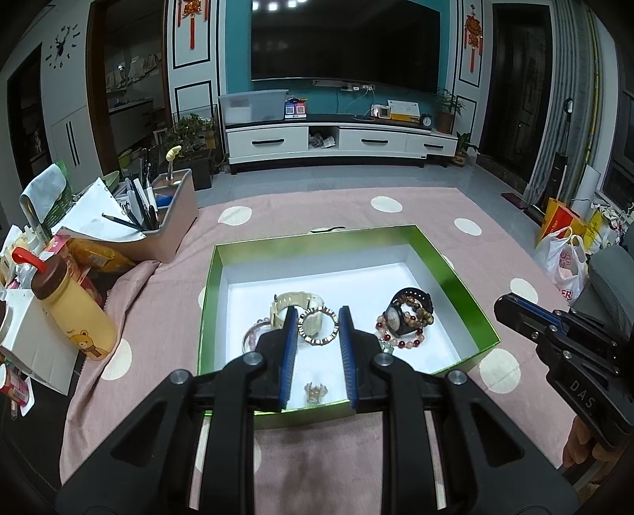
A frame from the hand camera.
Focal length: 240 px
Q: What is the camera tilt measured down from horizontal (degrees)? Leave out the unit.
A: 42
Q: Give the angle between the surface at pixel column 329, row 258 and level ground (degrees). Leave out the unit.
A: 87
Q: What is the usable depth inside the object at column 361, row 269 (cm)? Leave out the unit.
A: 6.9
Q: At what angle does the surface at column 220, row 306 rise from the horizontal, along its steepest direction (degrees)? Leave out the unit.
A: 88
